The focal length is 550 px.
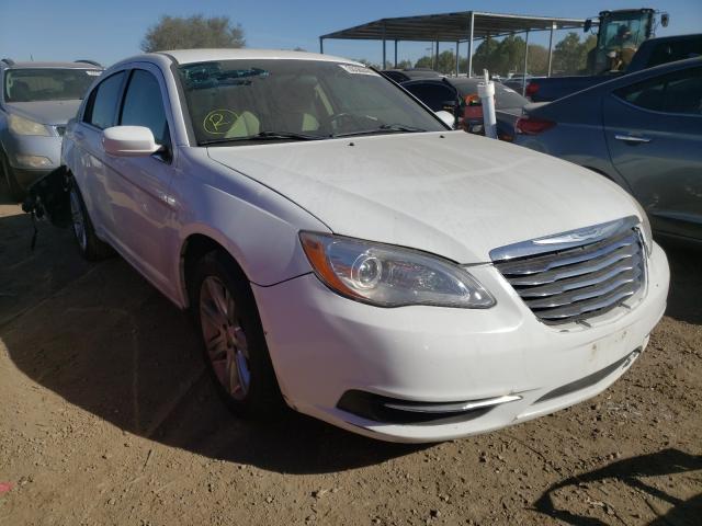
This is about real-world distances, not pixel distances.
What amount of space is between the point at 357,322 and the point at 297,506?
774mm

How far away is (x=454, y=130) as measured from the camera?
352 cm

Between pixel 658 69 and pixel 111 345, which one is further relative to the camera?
pixel 658 69

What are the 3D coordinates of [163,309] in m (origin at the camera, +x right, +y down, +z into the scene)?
(-1.24, 0.31, 3.62)

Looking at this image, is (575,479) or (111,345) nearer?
(575,479)

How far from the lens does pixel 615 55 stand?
1415cm

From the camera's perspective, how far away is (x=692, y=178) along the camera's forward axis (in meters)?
3.66

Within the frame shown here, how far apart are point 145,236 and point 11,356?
3.36 ft

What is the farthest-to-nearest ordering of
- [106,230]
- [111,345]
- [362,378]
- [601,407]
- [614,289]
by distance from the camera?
[106,230]
[111,345]
[601,407]
[614,289]
[362,378]

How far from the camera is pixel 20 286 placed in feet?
13.5

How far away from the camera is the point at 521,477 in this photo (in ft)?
6.88

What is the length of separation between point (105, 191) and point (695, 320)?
3840 mm

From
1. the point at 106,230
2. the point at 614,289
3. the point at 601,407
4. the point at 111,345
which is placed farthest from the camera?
the point at 106,230

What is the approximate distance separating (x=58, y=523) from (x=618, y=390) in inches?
96.7

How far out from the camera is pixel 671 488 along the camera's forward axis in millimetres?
2012

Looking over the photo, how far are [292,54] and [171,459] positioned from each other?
2.55 metres

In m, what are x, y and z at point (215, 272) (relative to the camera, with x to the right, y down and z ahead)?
(-0.56, 0.04, 2.26)

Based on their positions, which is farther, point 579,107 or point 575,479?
point 579,107

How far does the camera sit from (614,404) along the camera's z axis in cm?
253

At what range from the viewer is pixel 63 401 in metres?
2.66

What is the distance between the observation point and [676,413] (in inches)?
96.7

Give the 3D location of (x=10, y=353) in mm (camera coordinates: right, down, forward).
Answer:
(-1941, 516, 3117)

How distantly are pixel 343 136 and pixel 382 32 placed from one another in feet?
79.1
